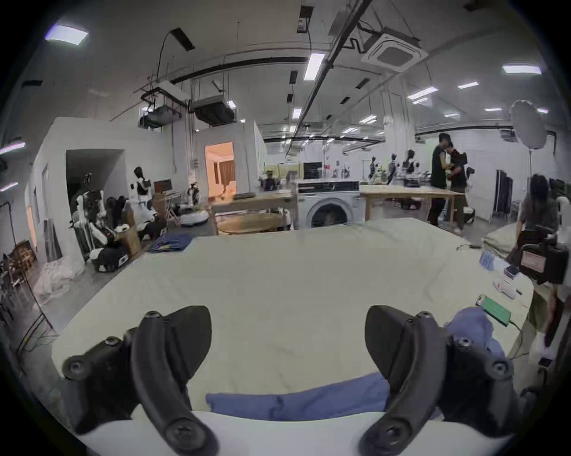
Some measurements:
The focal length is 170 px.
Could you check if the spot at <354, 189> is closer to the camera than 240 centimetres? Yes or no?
yes
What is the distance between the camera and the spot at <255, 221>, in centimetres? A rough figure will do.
about 192 centimetres
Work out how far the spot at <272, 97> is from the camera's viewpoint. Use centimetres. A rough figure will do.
about 661 centimetres
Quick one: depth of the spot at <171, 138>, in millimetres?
about 4568 millimetres
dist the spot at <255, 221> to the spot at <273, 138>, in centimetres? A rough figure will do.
about 697 centimetres
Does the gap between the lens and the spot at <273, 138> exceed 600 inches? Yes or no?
no
